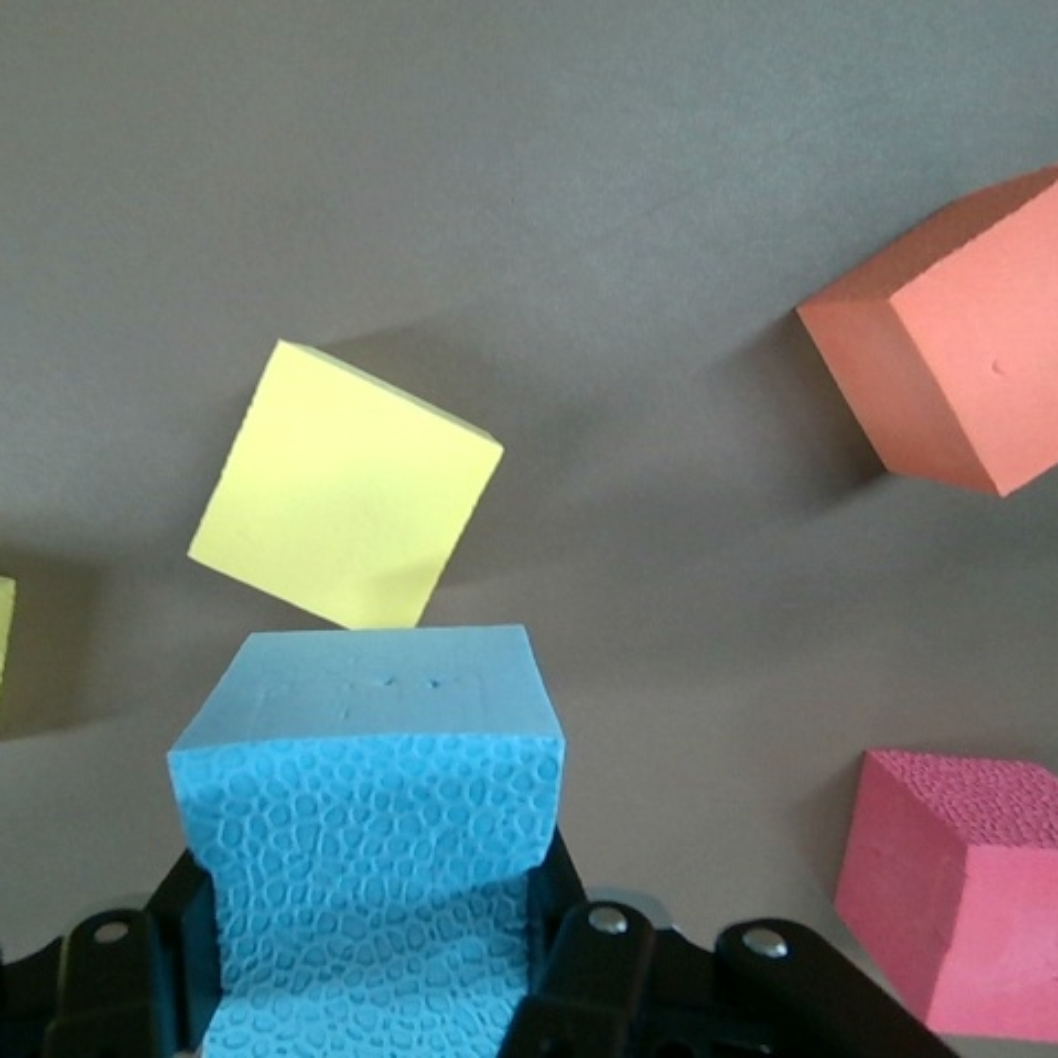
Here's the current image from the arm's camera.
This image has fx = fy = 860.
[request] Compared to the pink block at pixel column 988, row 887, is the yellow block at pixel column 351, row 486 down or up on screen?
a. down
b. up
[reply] b. up
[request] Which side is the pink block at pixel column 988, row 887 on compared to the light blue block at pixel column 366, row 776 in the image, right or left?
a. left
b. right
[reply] b. right
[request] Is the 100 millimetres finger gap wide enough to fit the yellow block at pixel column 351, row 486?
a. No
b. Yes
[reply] b. Yes
